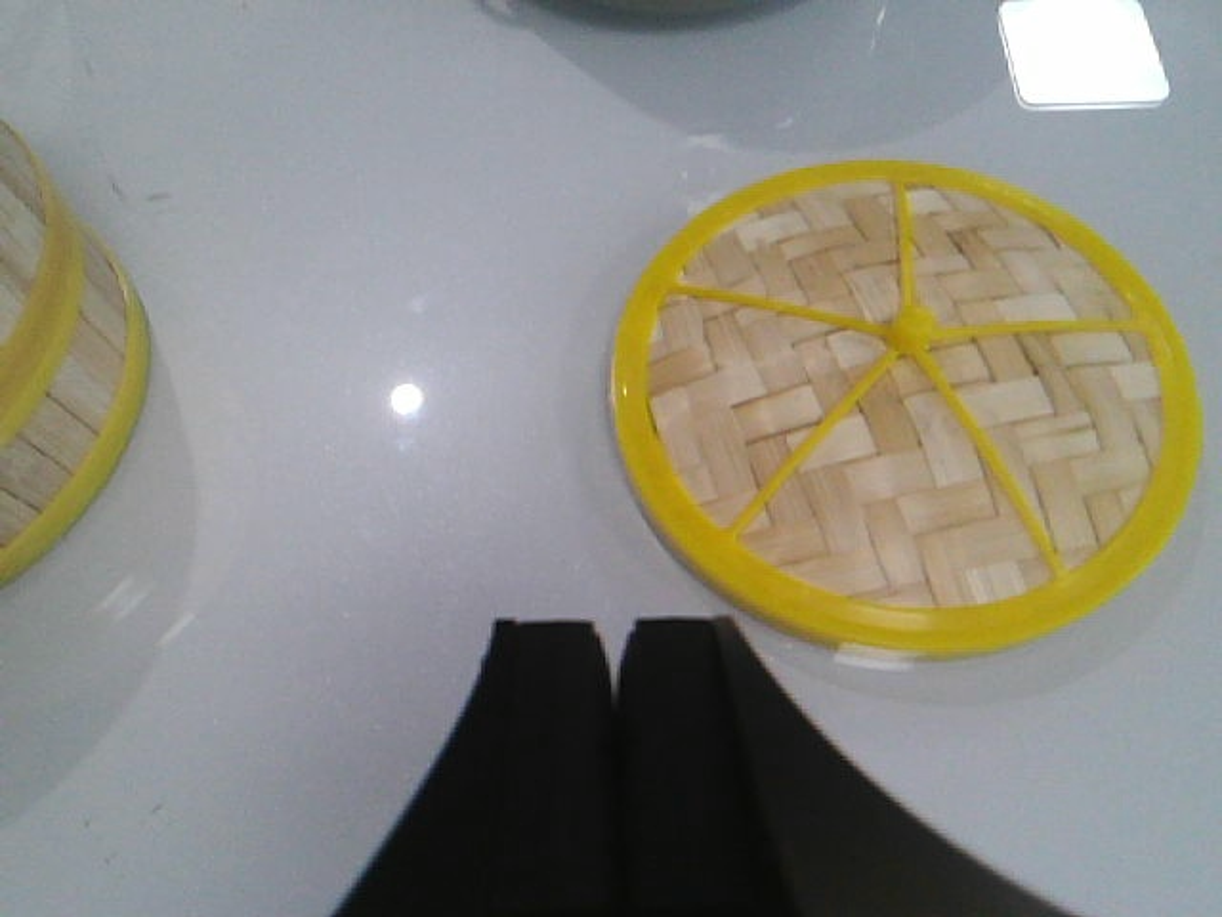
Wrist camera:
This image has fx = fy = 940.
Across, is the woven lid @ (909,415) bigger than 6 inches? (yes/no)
yes
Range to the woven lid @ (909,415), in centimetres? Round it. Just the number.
34
